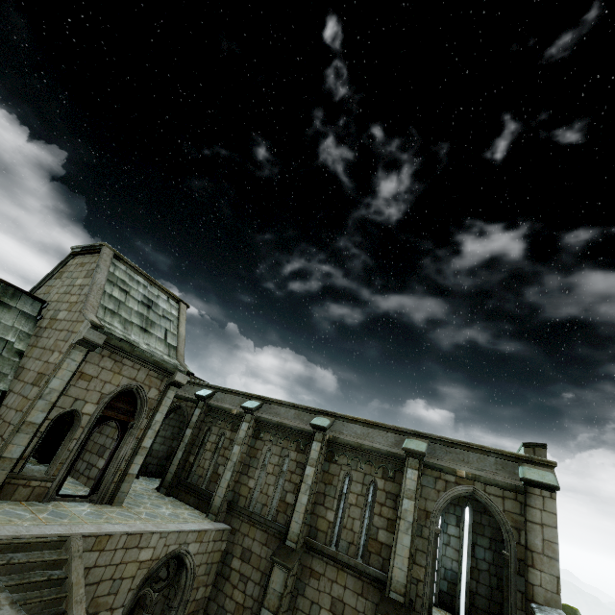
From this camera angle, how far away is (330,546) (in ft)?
35.2

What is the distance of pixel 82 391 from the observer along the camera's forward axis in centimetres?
958

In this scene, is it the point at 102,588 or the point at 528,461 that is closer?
the point at 102,588

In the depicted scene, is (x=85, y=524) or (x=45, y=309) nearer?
(x=85, y=524)

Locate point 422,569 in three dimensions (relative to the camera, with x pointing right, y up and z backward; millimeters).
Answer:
(3457, -7884, -9258)

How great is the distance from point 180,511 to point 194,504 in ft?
4.39

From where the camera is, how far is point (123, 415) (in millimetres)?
10828

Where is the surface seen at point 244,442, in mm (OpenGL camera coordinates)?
(-2808, -6023, -13719)

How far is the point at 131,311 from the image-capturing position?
11.9 metres

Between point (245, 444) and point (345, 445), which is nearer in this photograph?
point (345, 445)

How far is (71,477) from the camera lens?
12086mm

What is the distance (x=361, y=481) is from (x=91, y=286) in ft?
38.8

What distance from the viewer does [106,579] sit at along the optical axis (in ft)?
26.9

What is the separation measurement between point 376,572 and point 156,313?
12.3m

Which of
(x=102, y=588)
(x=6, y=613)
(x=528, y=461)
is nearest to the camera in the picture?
(x=6, y=613)

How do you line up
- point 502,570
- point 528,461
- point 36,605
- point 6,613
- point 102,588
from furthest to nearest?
point 502,570 > point 528,461 > point 102,588 > point 36,605 > point 6,613

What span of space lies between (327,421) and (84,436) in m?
8.38

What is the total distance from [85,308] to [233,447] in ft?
27.1

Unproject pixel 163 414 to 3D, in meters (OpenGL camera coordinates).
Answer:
(-5.57, -4.16, -11.93)

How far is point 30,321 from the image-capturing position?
1096cm

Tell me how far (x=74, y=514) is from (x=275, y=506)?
6.66m

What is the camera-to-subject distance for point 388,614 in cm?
866

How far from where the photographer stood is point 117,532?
8.41 m
